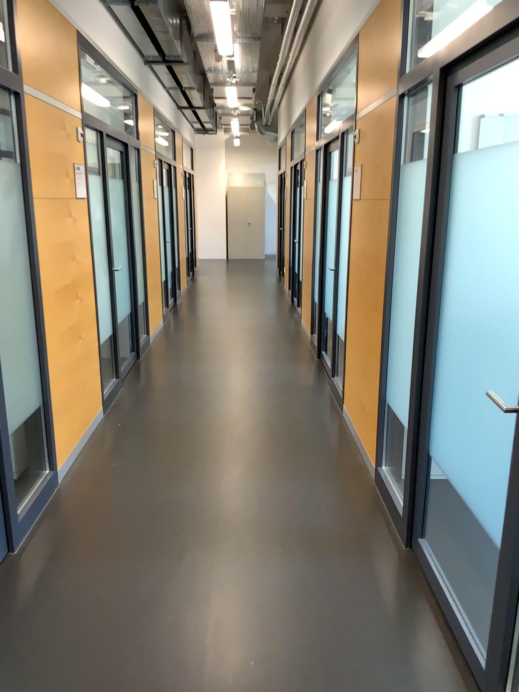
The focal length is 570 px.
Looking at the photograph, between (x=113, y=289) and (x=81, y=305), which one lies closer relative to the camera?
(x=81, y=305)

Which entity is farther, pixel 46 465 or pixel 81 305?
pixel 81 305

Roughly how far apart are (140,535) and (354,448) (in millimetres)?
1526

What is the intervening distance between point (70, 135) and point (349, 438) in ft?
8.45

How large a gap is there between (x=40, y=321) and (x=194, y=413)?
63.2 inches

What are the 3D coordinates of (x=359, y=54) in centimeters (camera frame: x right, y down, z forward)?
(62, -175, 353)

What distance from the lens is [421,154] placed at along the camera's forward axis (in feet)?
8.23

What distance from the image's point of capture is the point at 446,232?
7.54 feet

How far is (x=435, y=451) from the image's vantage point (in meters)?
2.43

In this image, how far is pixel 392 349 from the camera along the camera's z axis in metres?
3.00

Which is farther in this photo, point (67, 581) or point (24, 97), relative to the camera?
point (24, 97)

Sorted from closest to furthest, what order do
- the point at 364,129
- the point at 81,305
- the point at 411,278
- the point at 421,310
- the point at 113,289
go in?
the point at 421,310 → the point at 411,278 → the point at 364,129 → the point at 81,305 → the point at 113,289

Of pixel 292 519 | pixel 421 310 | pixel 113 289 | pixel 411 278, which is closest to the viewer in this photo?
pixel 421 310

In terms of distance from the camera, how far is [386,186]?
9.56ft

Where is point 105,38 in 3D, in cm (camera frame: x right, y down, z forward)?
(-116, -228, 436)

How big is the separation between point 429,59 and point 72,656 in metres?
2.50

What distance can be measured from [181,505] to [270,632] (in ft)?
3.31

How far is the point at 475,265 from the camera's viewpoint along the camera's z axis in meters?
1.99

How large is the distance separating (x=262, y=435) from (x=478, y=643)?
2.01 meters

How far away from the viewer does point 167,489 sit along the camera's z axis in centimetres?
317

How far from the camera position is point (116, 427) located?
4023mm

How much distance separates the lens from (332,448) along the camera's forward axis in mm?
3684

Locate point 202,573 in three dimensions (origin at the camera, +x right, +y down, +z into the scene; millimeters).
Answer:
(-239, 1006, 2461)
